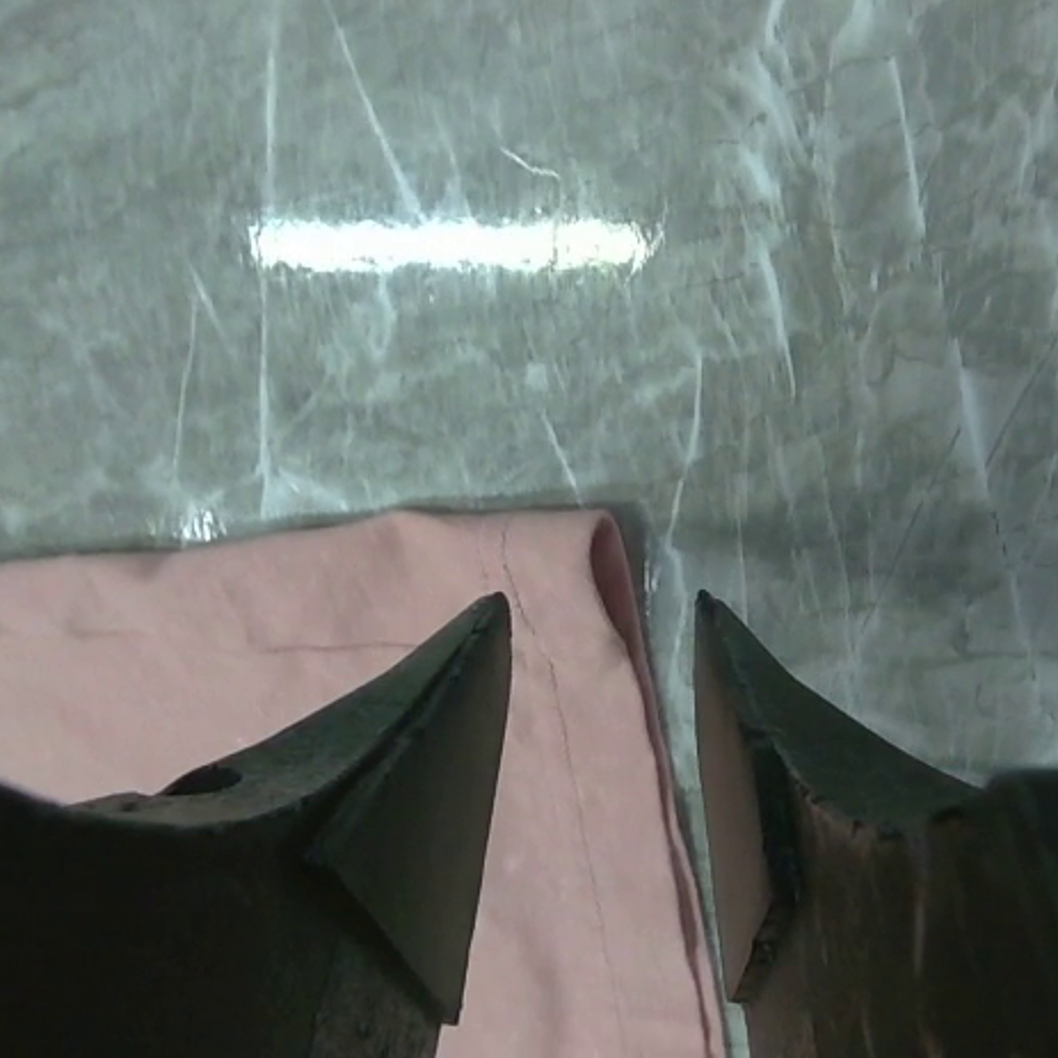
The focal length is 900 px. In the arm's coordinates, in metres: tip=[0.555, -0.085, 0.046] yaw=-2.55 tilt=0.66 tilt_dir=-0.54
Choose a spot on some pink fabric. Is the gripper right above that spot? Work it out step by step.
Pink fabric: pixel (92, 675)
Where the gripper would land: (649, 562)
Gap right in the image: about -0.152 m
Gap up in the image: about -0.049 m
Image right, in the arm's axes = (cos(yaw), sin(yaw)) = (cos(-2.55), sin(-2.55)) = (-0.830, -0.558)
Image up, in the arm's axes = (-sin(yaw), cos(yaw)) = (0.558, -0.830)
Move = gap right * image right + gap up * image up = -0.152 * (-0.830, -0.558) + (-0.049) * (0.558, -0.830) = (0.099, 0.125) m
New position = tip + move = (0.555, -0.085) + (0.099, 0.125) = (0.654, 0.040) m
Length of the move = sqrt(0.099^2 + 0.125^2) = 0.159 m
Lined up (within 0.02 m)? 0.159 >= 0.02, so no
